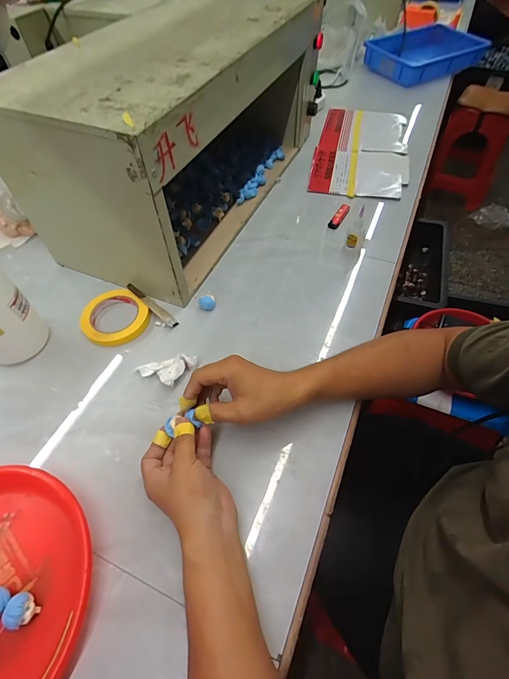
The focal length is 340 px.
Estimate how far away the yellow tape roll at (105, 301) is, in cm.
56.5
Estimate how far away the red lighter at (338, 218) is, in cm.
71.8
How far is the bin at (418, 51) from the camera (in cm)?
117.8
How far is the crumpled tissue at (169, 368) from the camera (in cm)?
50.6
